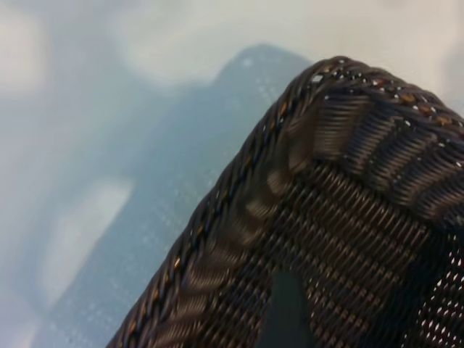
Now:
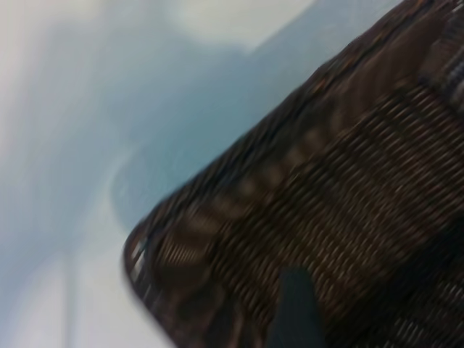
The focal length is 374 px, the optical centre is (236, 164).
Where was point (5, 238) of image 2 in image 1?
out of view
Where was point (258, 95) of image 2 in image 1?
[173, 169]
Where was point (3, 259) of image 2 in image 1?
out of view
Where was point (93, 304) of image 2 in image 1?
out of view
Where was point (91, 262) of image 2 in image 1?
out of view
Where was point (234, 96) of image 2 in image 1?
[148, 176]
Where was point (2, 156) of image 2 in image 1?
out of view
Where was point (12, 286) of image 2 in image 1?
out of view
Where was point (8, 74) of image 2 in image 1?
out of view
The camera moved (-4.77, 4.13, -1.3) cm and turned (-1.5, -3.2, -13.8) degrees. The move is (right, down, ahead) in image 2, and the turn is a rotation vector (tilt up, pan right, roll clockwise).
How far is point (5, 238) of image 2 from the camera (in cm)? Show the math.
In image 1: out of view, so can't triangulate
Depth ≈ 29.4 cm
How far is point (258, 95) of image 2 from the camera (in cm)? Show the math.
In image 1: (173, 169)
Lens distortion: small
Corrected for the turn = (173, 169) rotated by (1.5, 3.2, 13.8) degrees = (196, 147)
Shift in x = 196 - 258 = -62 px
Pixels from centre = 196 - 236 = -40 px
Depth = (focal length * move right - pixels from centre * move ahead) / shift = (374 * (-4.77) - (-40) * (-1.3)) / (-62) = (-1783.98 - 52) / (-62) = -1835.98 / (-62) = 29.6 cm
